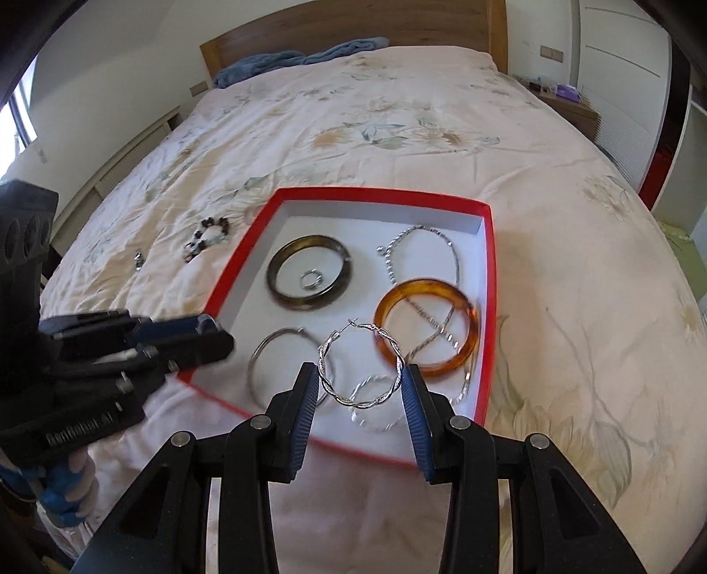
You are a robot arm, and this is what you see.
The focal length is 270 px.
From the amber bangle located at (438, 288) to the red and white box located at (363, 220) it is 0.11 metres.
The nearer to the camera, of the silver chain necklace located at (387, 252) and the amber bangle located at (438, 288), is the amber bangle.
